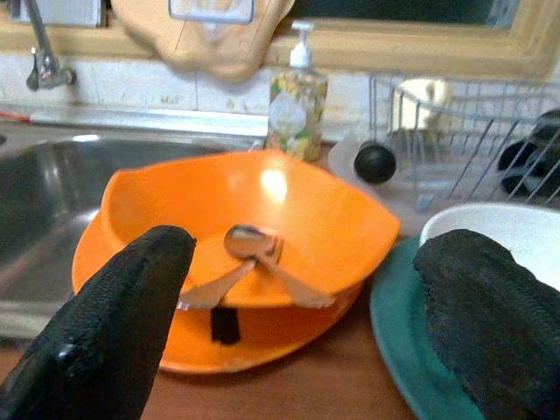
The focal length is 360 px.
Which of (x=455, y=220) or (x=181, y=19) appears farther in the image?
(x=181, y=19)

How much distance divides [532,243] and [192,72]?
539 millimetres

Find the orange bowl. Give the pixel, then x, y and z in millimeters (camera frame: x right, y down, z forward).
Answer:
(244, 220), at (-31, 11, 310)

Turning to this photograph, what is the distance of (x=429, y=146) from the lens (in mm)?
472

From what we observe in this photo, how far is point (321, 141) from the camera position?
1.844 ft

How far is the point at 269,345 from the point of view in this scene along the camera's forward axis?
7.91 inches

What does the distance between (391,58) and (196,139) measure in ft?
1.100

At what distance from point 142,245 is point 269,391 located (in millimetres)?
144

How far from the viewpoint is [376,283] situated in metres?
0.222

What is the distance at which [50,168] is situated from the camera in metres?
0.543

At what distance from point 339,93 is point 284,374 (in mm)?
482

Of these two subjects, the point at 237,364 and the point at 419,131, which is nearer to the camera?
the point at 237,364

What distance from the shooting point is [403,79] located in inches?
22.12

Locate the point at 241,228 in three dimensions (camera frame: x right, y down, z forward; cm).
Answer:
(-3.2, 1.8, 30.0)

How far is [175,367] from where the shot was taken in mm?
175

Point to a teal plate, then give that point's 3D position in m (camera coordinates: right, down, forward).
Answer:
(403, 350), at (0.066, 0.076, 0.187)

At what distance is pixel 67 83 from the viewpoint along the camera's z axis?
606mm

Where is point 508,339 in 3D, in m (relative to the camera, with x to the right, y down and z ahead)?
(0.043, 0.025, 0.067)

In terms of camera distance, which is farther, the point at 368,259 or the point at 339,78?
the point at 339,78
